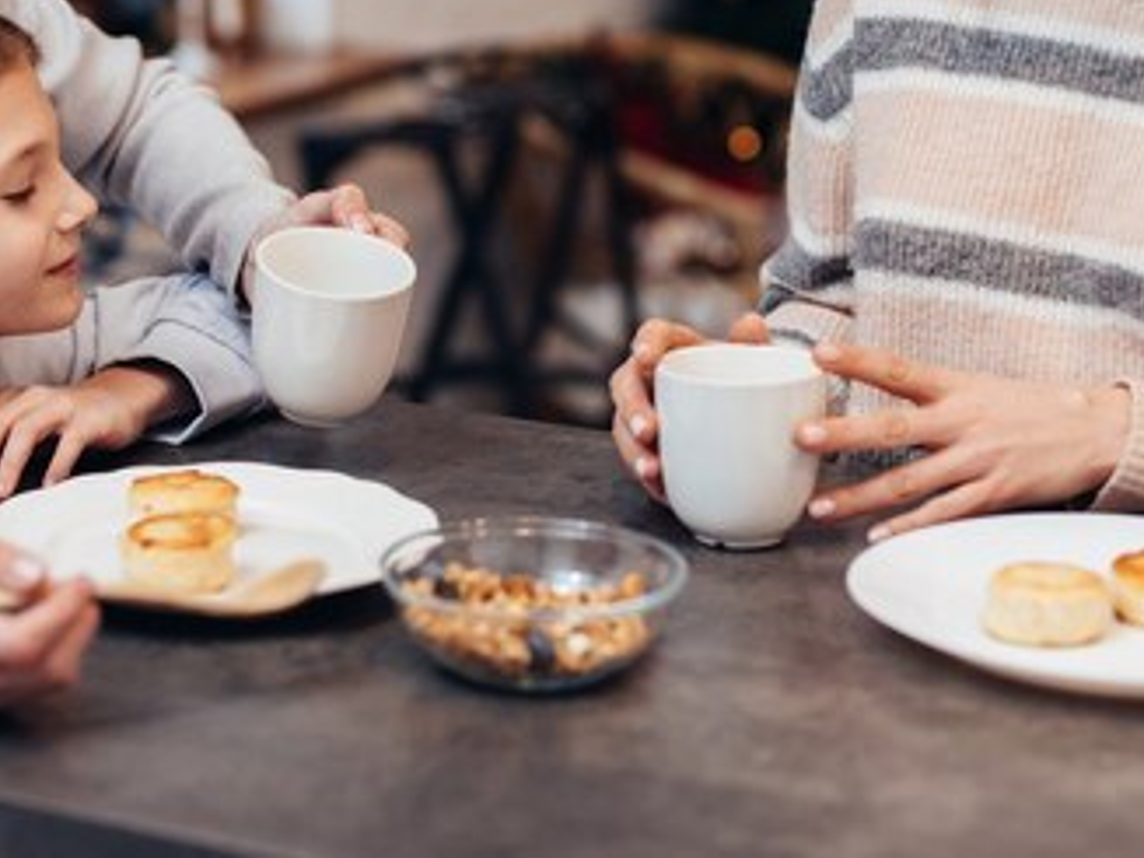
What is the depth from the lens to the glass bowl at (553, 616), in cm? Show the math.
Opposite edges: (382, 579), (687, 579)
Actual size across the view ~ 14.7 cm
Apparent size = 687 - 382 = 305 px
Focal length ~ 2870 px
Depth = focal length * actual size / apparent size = 2870 * 14.7 / 305 = 138.3 cm
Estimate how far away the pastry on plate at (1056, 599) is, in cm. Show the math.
Opposite edges: (983, 606), (1113, 606)
Actual size across the view ~ 6.3 cm
Apparent size = 1113 - 983 = 130 px
Depth = focal length * actual size / apparent size = 2870 * 6.3 / 130 = 139.1 cm
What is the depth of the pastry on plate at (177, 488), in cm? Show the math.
Opposite edges: (128, 492), (239, 490)
Actual size across the view ~ 6.0 cm
Apparent size = sqrt((239 - 128)**2 + (492 - 490)**2) = 111 px
Depth = focal length * actual size / apparent size = 2870 * 6.0 / 111 = 155.1 cm
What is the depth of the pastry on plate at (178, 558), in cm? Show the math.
Opposite edges: (120, 553), (234, 553)
Actual size across the view ~ 5.6 cm
Apparent size = 234 - 120 = 114 px
Depth = focal length * actual size / apparent size = 2870 * 5.6 / 114 = 141.0 cm
